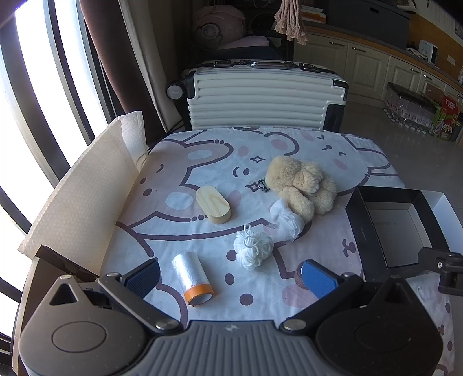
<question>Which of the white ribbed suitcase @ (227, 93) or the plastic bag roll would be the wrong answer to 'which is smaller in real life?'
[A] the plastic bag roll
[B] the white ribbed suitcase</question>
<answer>B</answer>
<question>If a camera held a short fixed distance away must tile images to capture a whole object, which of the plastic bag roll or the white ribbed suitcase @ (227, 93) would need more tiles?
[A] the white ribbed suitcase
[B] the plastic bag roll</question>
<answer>A</answer>
